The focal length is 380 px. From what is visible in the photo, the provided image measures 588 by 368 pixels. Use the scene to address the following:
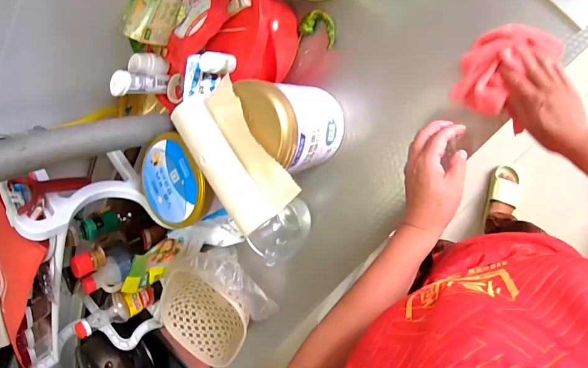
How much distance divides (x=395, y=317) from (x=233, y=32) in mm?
409

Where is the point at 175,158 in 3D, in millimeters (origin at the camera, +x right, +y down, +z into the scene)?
(-162, -37, 501)

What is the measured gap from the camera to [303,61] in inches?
23.46

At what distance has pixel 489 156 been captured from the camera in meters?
1.175

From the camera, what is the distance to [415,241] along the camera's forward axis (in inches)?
15.52

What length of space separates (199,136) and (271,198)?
0.119 metres

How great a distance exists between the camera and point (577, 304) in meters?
0.183

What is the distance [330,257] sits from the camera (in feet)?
2.209

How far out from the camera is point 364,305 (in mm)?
388

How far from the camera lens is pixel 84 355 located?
0.931m

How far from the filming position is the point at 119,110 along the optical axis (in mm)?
643

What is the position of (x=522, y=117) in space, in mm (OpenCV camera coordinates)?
(286, -95, 423)

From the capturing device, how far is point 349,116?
1.969 feet

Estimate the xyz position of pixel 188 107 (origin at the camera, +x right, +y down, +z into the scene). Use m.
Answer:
(-0.136, -0.096, 0.462)
